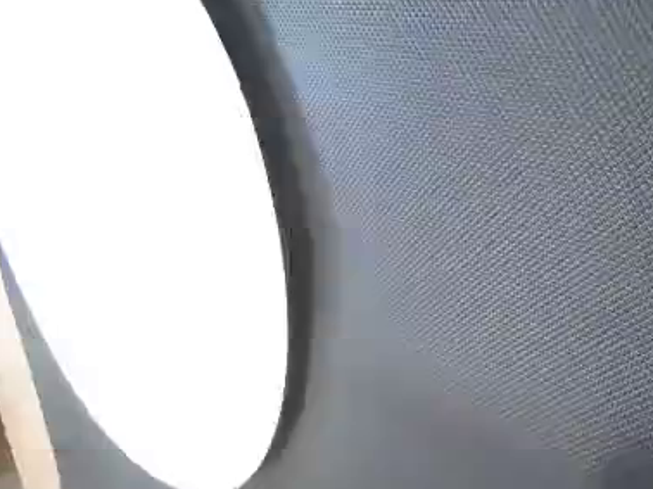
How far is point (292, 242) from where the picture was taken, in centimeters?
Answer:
around 15.0 cm
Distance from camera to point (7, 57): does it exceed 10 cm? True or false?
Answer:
true
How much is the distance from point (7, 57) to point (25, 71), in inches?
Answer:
around 0.4 in
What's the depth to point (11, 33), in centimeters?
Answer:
around 21.1 cm
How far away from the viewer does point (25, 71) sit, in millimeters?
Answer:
around 212 mm
